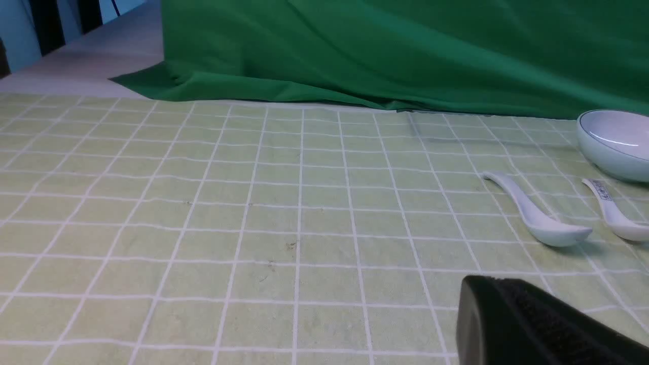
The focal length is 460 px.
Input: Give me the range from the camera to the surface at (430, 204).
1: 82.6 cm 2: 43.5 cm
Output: 2
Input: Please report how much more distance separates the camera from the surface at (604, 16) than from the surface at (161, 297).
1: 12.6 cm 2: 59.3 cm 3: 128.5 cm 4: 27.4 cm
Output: 4
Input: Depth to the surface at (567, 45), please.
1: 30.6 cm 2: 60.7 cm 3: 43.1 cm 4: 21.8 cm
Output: 2
